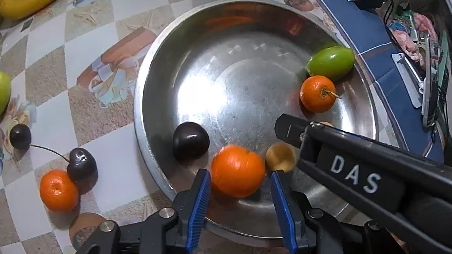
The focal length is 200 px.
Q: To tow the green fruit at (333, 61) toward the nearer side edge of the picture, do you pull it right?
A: yes
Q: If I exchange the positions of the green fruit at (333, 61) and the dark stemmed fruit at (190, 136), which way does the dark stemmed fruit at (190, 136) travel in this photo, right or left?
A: right
